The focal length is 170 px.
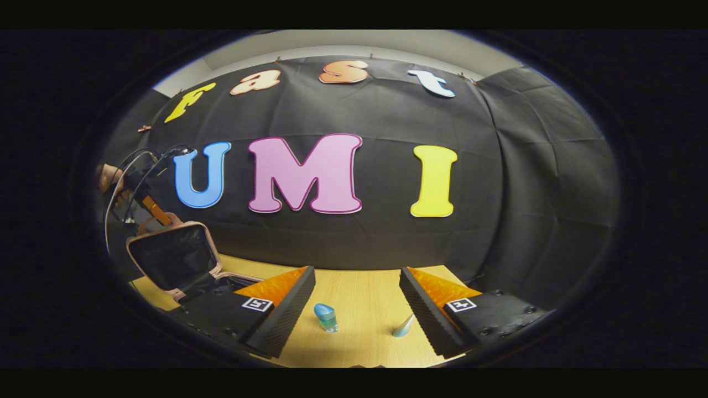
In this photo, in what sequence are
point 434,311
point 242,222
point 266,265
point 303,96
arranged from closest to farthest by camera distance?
point 434,311 < point 303,96 < point 242,222 < point 266,265

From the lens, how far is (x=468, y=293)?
75 mm

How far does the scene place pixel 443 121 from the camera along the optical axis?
44.0 centimetres

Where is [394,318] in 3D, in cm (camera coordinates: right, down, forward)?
(10.8, 32.7, 35.1)

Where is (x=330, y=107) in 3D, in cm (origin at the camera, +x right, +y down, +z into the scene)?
(-7.4, -37.1, 41.4)

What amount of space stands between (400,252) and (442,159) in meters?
0.41

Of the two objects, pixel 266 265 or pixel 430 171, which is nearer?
pixel 430 171

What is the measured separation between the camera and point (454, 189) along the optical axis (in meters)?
0.51

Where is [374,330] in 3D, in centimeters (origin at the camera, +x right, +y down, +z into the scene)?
(5.1, 33.5, 30.9)

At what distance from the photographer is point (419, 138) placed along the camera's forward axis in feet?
1.50

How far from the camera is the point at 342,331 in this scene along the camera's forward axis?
307 mm

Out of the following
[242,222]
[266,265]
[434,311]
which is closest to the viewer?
[434,311]

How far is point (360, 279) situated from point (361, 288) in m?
0.05

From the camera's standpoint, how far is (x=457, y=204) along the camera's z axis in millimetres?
527

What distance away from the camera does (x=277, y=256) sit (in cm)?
57.2

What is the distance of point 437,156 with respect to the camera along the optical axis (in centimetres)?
47.4

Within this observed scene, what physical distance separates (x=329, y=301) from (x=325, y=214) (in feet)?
1.02

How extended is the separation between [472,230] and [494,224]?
0.17m

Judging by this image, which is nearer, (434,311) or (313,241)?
(434,311)

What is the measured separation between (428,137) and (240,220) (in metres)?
0.74

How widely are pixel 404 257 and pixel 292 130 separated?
628 millimetres

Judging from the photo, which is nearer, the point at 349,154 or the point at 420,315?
the point at 420,315

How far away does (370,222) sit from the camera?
0.53 m
